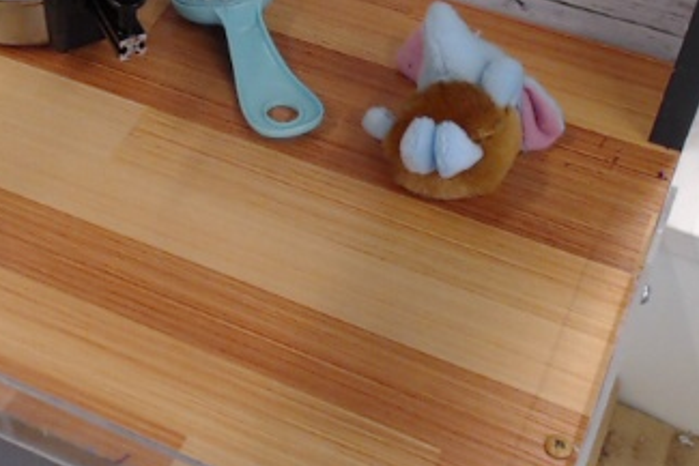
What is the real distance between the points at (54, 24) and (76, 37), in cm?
1.3
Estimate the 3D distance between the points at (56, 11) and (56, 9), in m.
0.001
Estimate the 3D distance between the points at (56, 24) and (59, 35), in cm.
0.5
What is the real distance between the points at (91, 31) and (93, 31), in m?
0.001
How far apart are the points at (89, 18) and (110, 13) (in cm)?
4.0
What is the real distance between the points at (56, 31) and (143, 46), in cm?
4.7
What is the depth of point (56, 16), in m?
0.476
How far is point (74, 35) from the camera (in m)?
0.494
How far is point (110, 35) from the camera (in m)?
0.454
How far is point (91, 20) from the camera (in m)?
0.492
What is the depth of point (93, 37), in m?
0.501
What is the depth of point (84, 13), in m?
0.474
